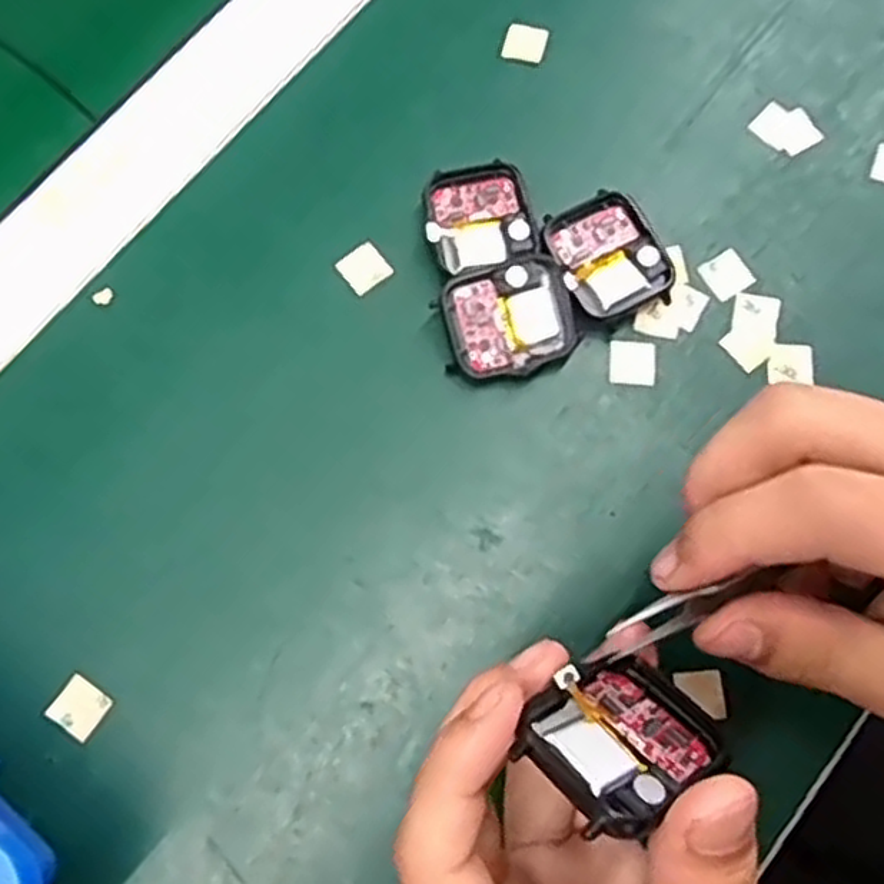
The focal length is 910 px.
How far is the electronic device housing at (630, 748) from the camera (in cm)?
20.9
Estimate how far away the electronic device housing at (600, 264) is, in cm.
32.5
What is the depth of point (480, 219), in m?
0.325
